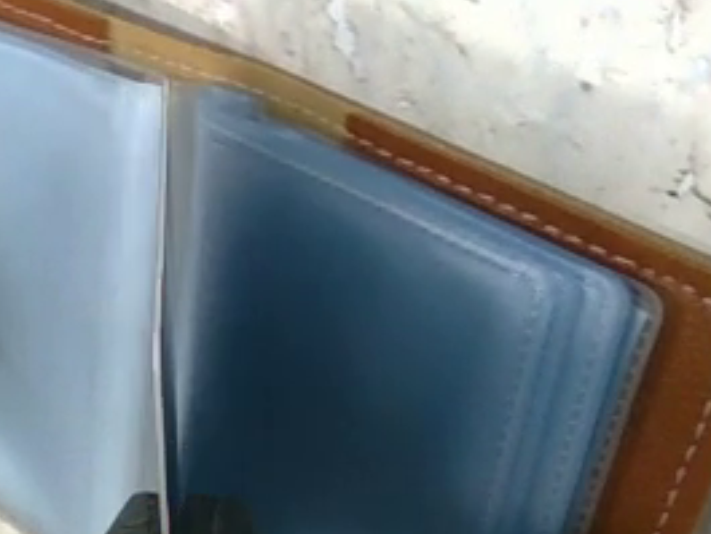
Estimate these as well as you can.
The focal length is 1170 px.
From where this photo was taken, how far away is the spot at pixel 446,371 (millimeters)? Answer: About 143 mm
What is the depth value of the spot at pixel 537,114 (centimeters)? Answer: About 13.6 cm
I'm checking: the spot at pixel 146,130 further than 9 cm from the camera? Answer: Yep
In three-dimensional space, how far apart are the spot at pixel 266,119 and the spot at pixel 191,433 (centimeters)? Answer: About 5.0 cm
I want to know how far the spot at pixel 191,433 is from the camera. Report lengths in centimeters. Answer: About 17.6 cm
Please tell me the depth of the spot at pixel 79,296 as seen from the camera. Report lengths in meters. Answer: About 0.186 m
